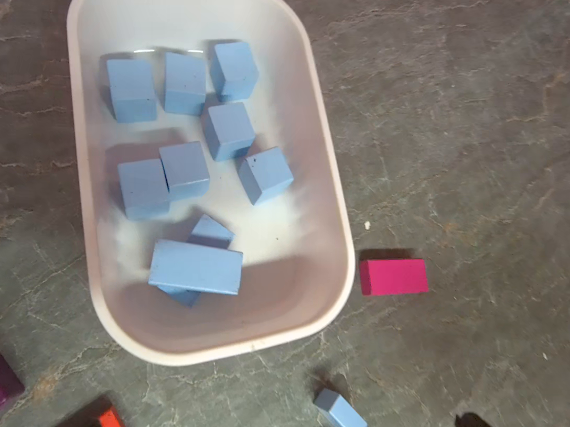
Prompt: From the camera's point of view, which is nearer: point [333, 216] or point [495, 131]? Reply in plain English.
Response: Closer: point [333, 216]

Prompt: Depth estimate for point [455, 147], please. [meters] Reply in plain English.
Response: It's 0.396 m away.

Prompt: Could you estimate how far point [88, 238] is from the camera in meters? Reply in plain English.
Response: The camera is 0.191 m from point [88, 238].

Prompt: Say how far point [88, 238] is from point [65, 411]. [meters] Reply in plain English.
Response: It comes to 0.114 m.

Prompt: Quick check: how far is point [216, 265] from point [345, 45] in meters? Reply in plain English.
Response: Straight line: 0.264 m.

